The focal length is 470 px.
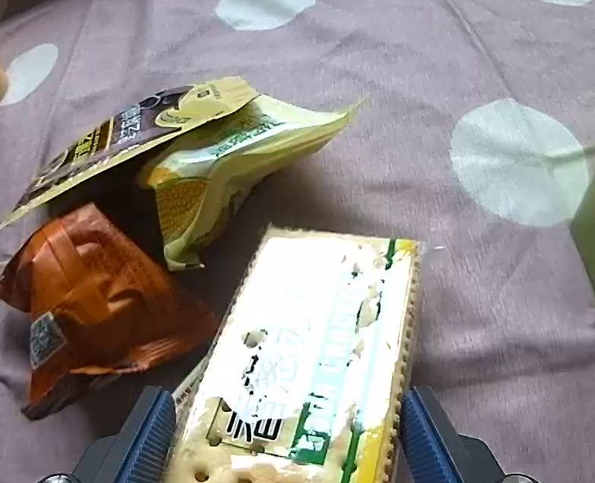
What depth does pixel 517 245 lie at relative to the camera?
173 mm

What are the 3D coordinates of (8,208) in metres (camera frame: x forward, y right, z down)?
(0.232, -0.163, -0.021)

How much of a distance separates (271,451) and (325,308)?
4.2 centimetres

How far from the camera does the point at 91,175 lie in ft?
0.587

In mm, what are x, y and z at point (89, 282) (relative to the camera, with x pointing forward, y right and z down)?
(154, -72, 14)

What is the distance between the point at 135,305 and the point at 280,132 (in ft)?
0.265

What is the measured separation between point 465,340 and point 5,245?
0.743 ft

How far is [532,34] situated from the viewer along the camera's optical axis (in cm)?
23.4

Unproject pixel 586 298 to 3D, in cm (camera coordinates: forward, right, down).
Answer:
(15.6, 11.1, 2.0)

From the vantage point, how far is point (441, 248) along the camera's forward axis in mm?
178

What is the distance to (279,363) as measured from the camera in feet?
0.381

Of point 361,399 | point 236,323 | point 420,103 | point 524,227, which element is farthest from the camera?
point 420,103

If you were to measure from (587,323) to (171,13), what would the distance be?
0.988ft

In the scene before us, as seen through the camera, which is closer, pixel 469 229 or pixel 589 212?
pixel 589 212

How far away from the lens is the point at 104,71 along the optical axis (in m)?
0.273

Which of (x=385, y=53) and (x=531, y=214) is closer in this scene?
(x=531, y=214)

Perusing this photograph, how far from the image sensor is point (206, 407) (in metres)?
0.109

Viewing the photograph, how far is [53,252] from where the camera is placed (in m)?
0.153

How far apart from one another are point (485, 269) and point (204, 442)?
121mm

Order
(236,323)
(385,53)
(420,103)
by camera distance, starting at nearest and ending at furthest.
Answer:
(236,323) → (420,103) → (385,53)

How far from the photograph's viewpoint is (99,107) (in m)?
0.255

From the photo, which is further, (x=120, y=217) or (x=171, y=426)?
(x=120, y=217)

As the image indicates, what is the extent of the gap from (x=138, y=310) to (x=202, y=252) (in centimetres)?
4.4
